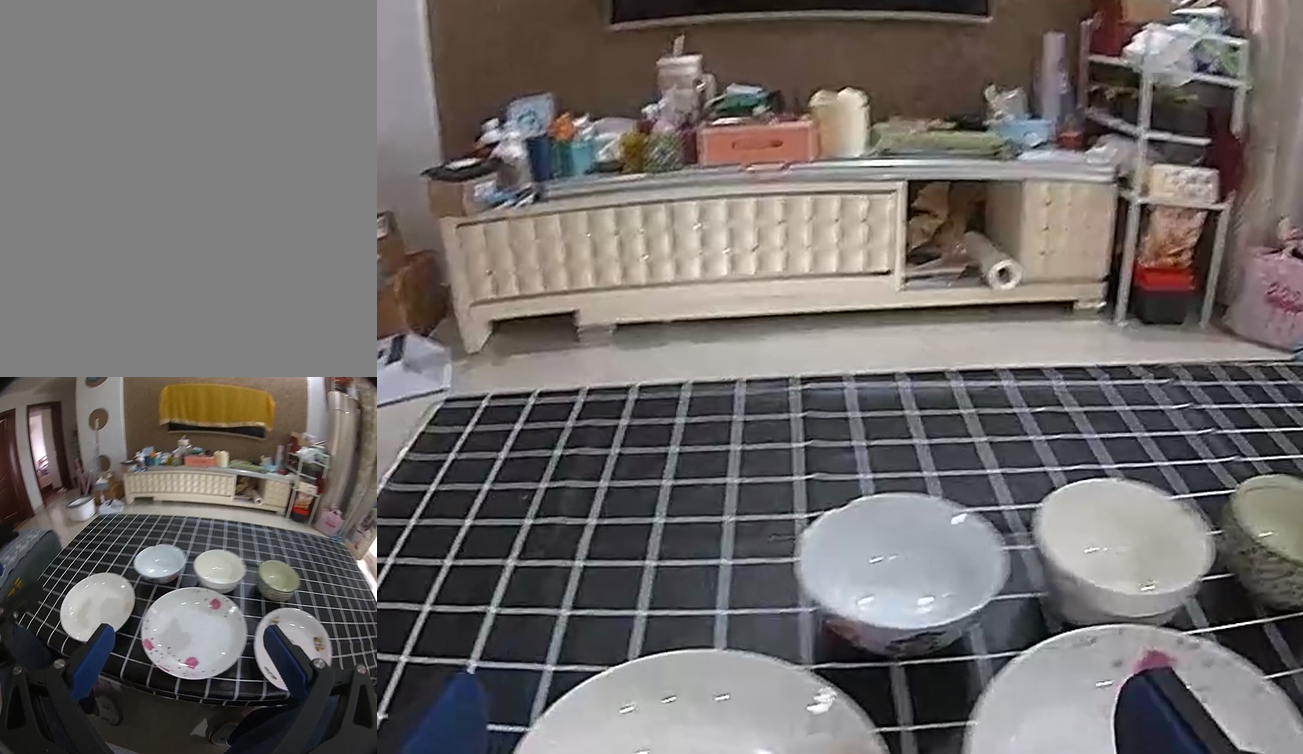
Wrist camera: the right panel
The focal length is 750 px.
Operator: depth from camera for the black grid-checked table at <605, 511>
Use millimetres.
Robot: 526 mm
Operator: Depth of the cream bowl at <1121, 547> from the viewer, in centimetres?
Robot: 45.9 cm
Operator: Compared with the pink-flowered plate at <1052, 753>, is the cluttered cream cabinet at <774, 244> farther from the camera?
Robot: yep
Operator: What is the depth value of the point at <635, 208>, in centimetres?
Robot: 171.0 cm
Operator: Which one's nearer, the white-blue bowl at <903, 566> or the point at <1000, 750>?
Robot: the point at <1000, 750>
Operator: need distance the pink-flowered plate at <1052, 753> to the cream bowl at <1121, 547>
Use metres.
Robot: 0.168 m
